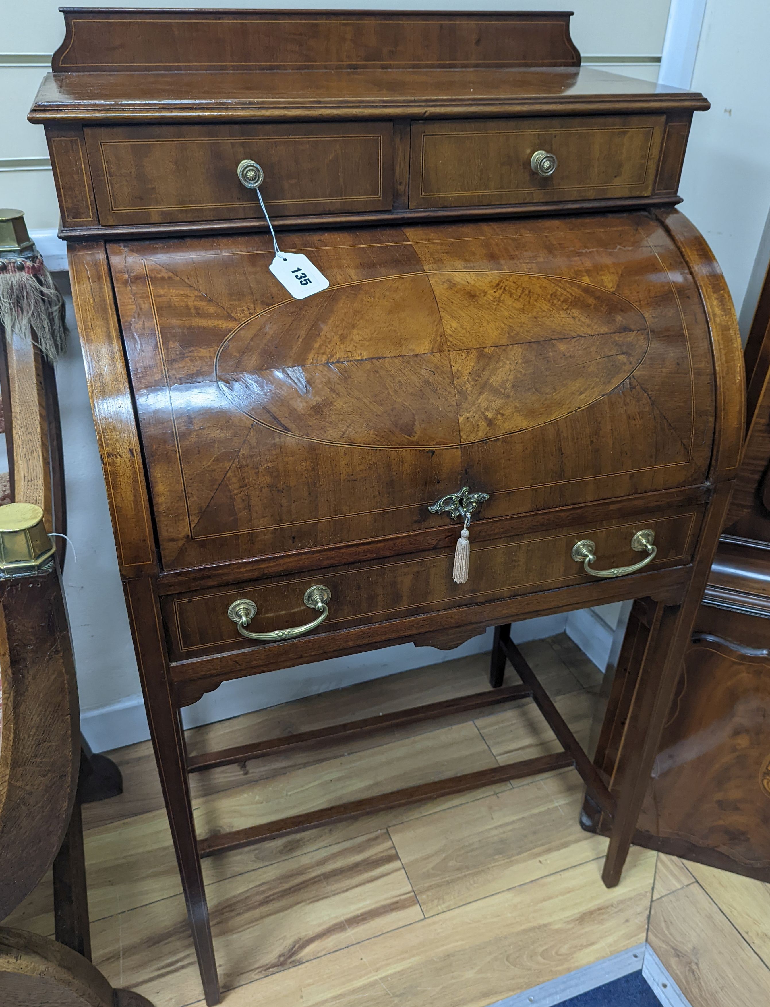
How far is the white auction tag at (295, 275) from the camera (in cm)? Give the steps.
Endpoints: (277, 251), (315, 293)
Real span ~ 7.2 cm
Apparent span = sqrt((315 - 277)**2 + (293 - 251)**2) = 57 px
Focal length ~ 740 px
Depth = focal length * real span / apparent span = 740 * 7.2 / 57 = 93.5 cm
